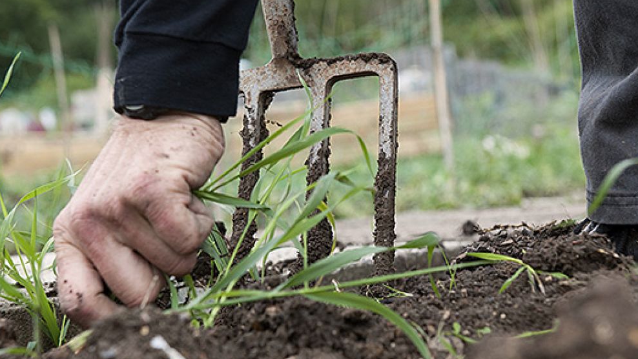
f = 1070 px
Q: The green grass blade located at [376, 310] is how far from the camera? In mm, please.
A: The green grass blade located at [376, 310] sits about 717 mm away.
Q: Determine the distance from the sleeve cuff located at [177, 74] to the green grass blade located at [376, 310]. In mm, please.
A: They're about 236 mm apart.
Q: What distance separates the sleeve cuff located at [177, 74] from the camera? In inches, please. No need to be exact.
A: I'd estimate 31 in.
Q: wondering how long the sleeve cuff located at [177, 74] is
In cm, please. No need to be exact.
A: Roughly 9 cm at its longest.
